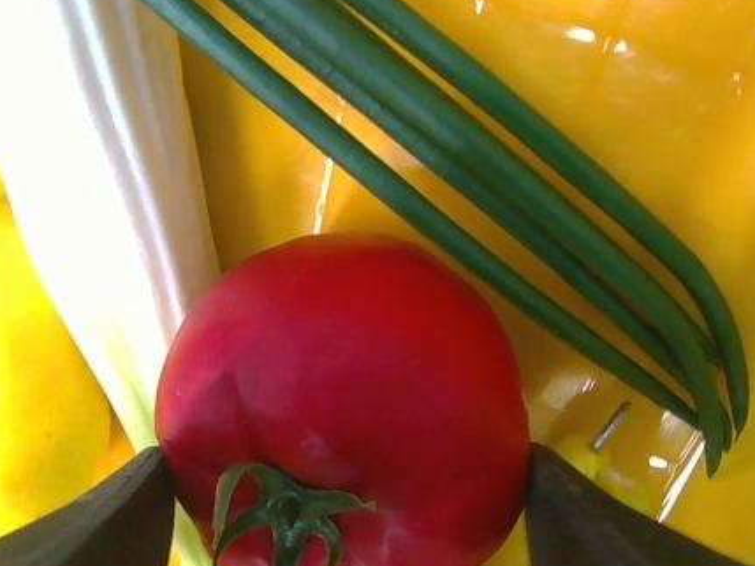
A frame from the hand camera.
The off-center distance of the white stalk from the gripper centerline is 5 cm left.
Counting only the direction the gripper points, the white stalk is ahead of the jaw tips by 4 cm.
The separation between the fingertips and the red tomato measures 4 cm.
